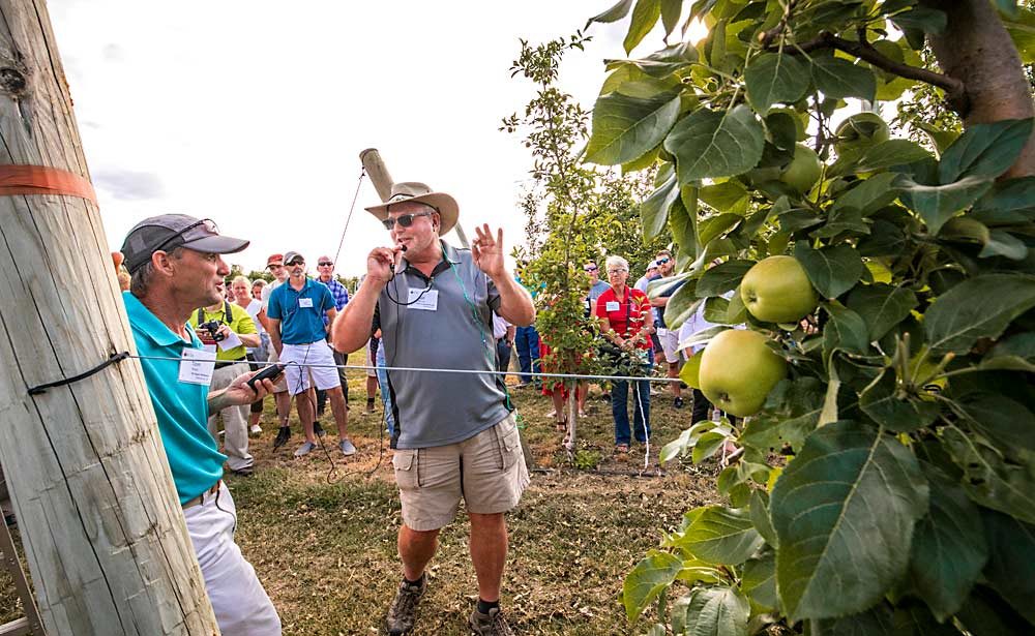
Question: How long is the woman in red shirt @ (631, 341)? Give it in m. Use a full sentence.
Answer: The longest measurement of the woman in red shirt @ (631, 341) is around 1.39 m.

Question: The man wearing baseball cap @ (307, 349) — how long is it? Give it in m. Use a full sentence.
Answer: Judging from the image, the man wearing baseball cap @ (307, 349) is about 1.46 m long.

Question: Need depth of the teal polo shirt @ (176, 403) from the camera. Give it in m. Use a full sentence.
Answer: The range from the camera to the teal polo shirt @ (176, 403) is 1.62 m.

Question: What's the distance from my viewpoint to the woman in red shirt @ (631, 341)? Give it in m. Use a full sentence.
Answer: Judging by eye, the woman in red shirt @ (631, 341) is 4.34 m from the camera.

